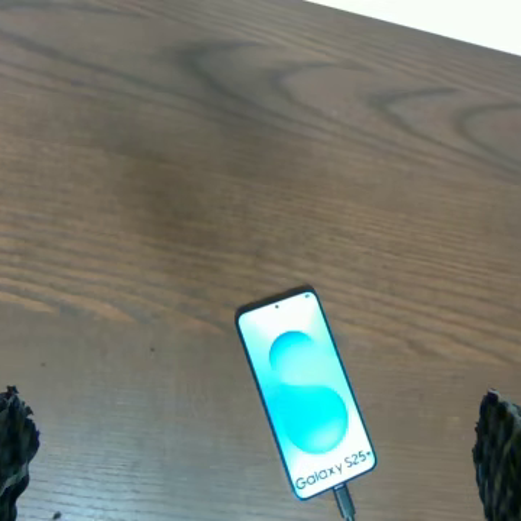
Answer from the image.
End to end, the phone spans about 0.162 m.
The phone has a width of 0.074 m.
